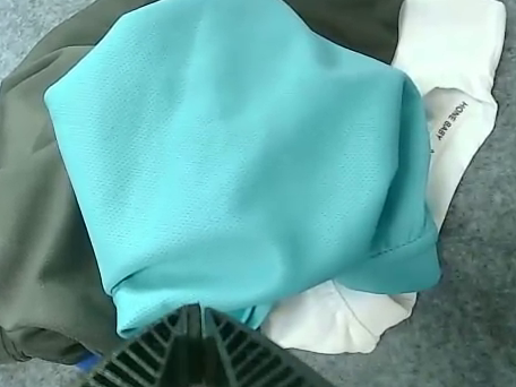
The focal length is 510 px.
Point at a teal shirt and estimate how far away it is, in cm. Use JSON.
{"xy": [244, 154], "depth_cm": 19.8}
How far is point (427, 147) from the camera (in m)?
0.231
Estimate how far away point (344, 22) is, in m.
0.297
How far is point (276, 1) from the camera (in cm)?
23.1
